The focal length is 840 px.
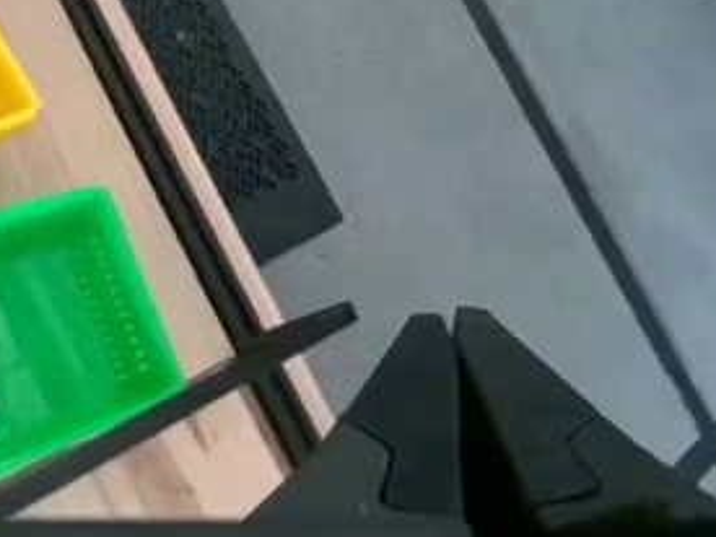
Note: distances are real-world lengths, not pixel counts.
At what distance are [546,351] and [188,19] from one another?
48.26 inches

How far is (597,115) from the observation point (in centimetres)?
220.3

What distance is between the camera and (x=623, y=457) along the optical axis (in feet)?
0.224

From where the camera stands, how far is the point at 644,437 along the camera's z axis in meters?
1.971

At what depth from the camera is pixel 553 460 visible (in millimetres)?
68

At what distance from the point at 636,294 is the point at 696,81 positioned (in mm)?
816

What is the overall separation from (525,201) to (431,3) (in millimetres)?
529

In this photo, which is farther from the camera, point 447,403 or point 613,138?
point 613,138

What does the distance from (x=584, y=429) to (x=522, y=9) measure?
2244mm

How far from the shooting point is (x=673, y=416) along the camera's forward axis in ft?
6.705

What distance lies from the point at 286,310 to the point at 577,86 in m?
1.103

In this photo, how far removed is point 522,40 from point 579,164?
0.355 metres

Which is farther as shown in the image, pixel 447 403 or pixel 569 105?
pixel 569 105

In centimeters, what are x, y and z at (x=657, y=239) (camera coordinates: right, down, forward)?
(78.9, -7.8, 219.7)

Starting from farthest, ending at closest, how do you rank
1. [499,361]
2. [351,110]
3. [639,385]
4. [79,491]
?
[639,385] > [351,110] > [79,491] > [499,361]

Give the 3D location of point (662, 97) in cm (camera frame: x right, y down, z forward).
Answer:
(88.1, -49.6, 238.1)

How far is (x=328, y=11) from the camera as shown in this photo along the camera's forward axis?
181.4 centimetres

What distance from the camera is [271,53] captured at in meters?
1.703

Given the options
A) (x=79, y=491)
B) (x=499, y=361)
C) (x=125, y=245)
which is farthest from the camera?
(x=79, y=491)

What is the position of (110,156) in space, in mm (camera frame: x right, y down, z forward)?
(-155, -70, 518)

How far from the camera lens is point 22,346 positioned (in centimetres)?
43.3

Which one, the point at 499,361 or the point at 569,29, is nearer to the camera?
the point at 499,361

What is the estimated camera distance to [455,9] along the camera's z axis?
2.027m
